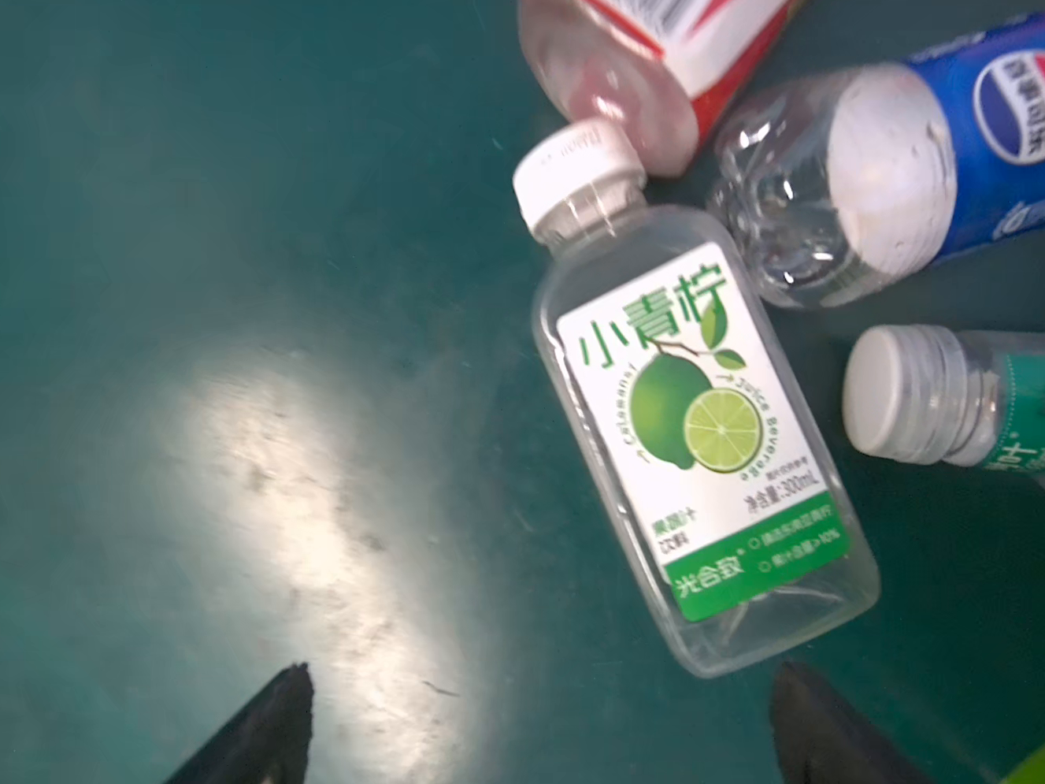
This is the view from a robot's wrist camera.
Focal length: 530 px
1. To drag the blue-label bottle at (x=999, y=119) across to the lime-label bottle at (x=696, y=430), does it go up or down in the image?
Down
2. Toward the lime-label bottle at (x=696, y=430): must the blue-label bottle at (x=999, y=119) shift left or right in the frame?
Left
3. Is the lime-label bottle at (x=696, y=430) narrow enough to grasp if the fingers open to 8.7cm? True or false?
True
